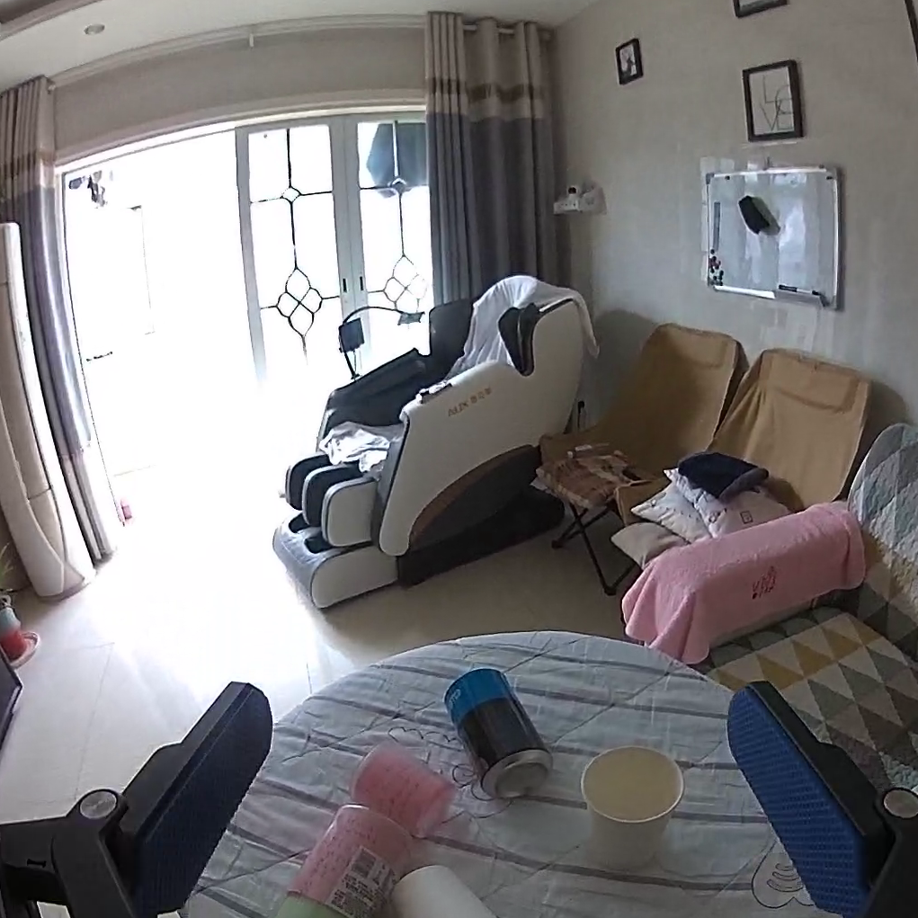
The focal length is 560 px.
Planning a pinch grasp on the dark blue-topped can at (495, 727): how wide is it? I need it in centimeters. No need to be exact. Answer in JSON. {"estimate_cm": 6}
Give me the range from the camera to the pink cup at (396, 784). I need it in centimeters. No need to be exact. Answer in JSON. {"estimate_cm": 40}
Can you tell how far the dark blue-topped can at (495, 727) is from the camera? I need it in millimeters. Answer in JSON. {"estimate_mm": 454}
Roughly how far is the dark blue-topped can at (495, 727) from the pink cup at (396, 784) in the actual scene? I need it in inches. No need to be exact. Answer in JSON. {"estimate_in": 4}
